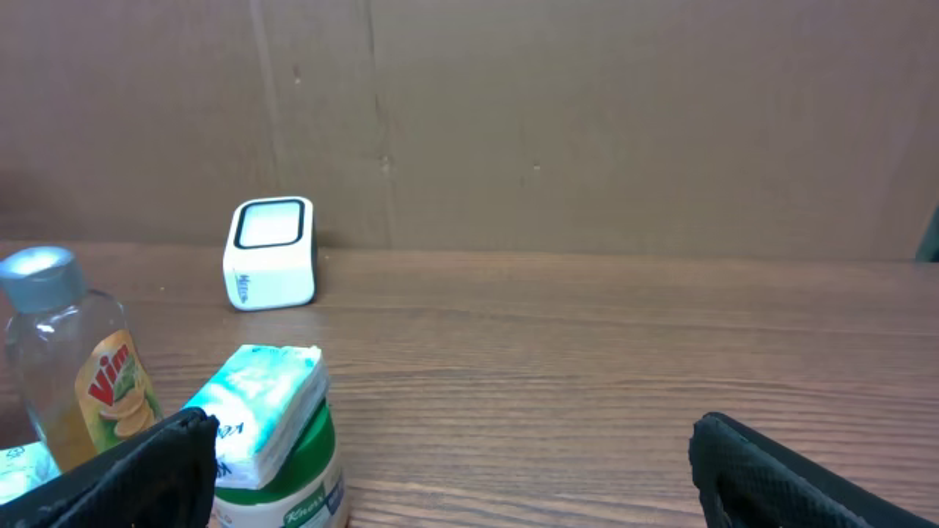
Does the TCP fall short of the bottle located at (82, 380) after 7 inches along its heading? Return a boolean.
False
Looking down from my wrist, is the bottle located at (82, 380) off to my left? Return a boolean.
True
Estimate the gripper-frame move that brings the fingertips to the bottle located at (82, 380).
8.1 inches to the left; 3.6 inches down; 5.1 inches forward
